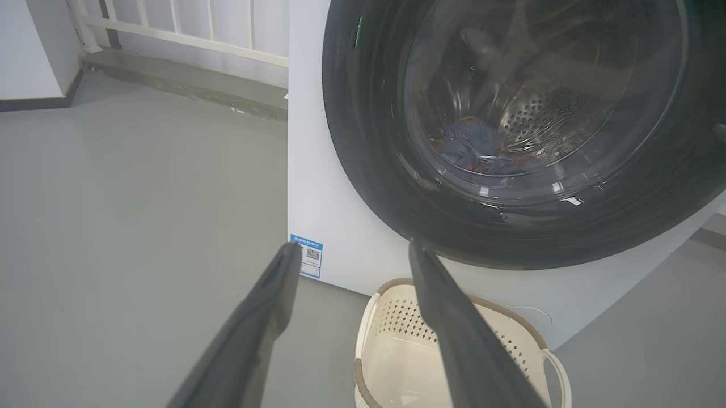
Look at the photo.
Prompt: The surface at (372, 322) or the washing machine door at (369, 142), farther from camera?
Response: surface at (372, 322)

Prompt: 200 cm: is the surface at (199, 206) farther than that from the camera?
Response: nope

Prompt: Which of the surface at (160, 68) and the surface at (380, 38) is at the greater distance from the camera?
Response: surface at (160, 68)

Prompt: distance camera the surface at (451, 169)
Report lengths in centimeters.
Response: 40.8

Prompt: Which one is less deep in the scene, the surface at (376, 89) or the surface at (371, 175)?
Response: surface at (376, 89)

